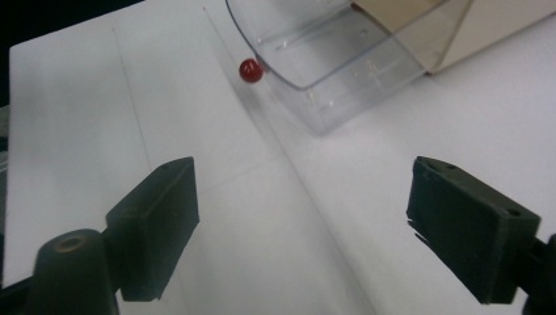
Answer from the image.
Estimate the real-world distance between point [199, 167] and point [527, 88]. Give it in cm. Just the number.
Answer: 24.0
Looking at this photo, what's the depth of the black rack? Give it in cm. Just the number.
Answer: Not in this picture.
Please compare the round red knob and point [182, 100] and say which is nearer to the camera.
Answer: round red knob
